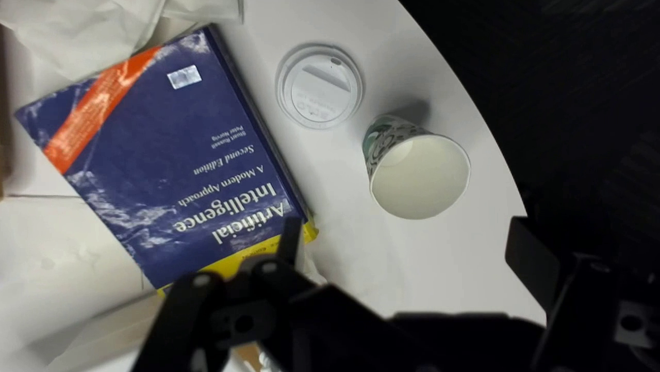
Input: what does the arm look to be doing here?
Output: Probably reaching for tabletop items
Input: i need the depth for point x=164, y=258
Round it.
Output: Approximately 16 inches
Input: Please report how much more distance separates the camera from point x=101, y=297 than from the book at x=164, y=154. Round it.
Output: Approximately 5 inches
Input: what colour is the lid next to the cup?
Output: White
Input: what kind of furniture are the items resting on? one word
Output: Table
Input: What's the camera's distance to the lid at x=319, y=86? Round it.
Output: Approximately 14 inches
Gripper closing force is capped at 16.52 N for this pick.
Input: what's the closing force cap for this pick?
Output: The closing force is capped at 16.52 N.
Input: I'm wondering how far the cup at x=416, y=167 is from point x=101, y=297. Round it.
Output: Approximately 16 inches
